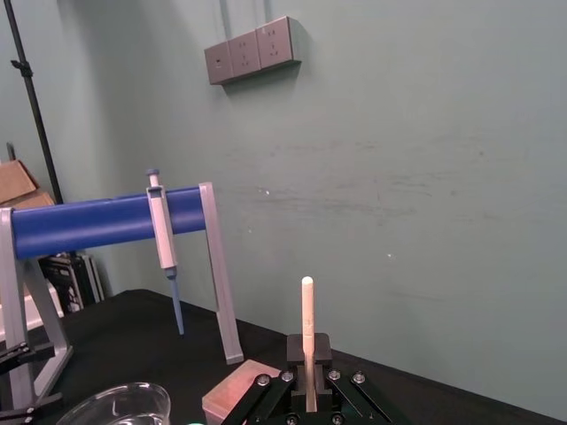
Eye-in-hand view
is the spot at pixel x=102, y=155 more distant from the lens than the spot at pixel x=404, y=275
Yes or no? yes
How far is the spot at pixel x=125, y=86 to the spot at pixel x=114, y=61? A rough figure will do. 4 inches
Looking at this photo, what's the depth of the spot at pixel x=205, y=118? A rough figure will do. 39 inches
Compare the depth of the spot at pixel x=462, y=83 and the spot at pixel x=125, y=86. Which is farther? the spot at pixel x=125, y=86
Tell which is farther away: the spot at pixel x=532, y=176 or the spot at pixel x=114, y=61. the spot at pixel x=114, y=61
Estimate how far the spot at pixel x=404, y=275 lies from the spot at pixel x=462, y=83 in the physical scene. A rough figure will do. 15 inches
